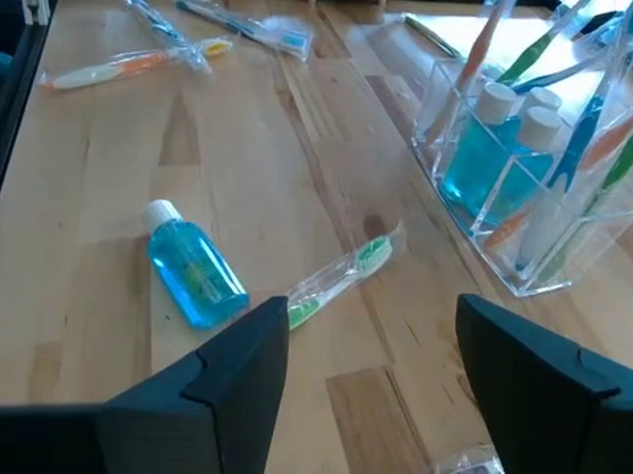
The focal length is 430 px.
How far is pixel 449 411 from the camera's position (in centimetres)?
22.2

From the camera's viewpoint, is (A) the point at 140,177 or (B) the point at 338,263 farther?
(A) the point at 140,177

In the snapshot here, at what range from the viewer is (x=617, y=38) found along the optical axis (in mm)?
238

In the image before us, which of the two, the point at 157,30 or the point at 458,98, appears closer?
the point at 458,98

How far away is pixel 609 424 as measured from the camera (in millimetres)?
54

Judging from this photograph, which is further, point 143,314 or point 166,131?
point 166,131

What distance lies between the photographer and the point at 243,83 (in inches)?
16.33

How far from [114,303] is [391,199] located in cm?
20.2

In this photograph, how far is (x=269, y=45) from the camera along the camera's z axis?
472mm

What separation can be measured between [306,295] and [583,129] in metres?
0.198

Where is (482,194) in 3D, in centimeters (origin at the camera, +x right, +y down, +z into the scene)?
(11.9, -3.1, 30.1)

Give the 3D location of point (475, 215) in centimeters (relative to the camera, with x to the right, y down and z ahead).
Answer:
(11.8, -1.6, 31.2)

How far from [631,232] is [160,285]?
362 millimetres

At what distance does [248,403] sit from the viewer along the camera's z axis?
7.3 centimetres

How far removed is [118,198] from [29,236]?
5.6cm

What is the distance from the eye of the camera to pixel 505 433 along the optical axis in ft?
0.265

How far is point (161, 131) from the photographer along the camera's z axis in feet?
1.154
